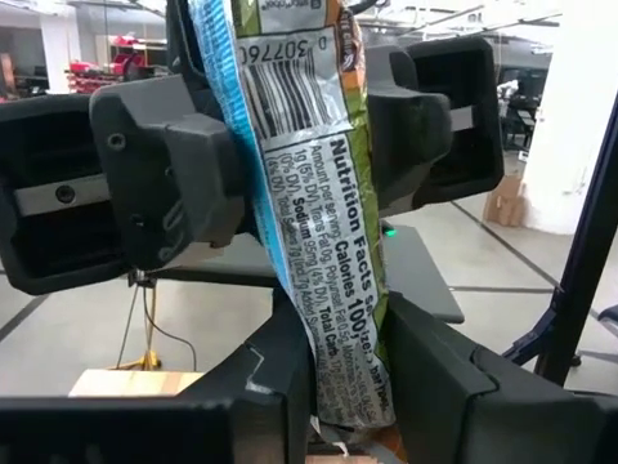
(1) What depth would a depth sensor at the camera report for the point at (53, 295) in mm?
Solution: Approximately 2577 mm
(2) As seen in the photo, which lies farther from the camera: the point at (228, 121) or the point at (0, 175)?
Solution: The point at (0, 175)
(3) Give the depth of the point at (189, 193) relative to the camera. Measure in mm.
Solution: Approximately 93 mm
